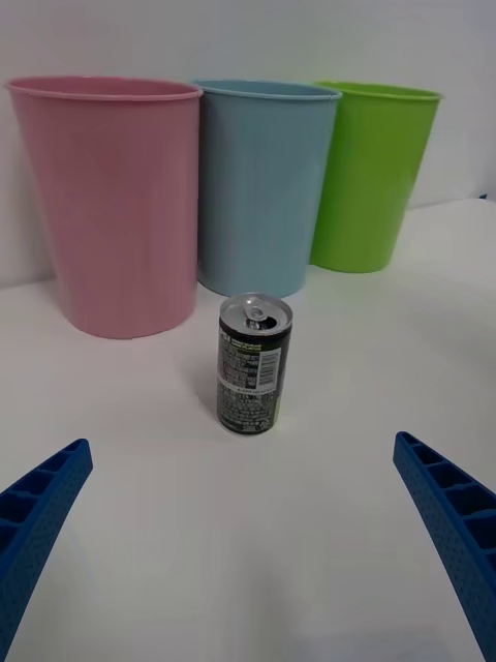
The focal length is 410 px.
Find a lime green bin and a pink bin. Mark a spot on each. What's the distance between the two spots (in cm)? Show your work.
Lime green bin: at (373, 175), depth ≈ 50.0 cm
Pink bin: at (119, 203), depth ≈ 34.6 cm
Difference in the image plane ≈ 27.9 cm
Depth difference = 50.0 - 34.6 = 15.4 cm
Total distance = √(difference in the image plane² + depth difference²) = √(27.9² + 15.4²) = 31.9 cm
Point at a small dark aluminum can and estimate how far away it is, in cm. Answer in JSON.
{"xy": [254, 362], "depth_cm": 28.3}
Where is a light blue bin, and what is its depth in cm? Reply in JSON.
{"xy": [262, 183], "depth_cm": 41.9}
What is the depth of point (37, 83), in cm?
37.6
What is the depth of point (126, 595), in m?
0.23
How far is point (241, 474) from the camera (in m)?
0.30
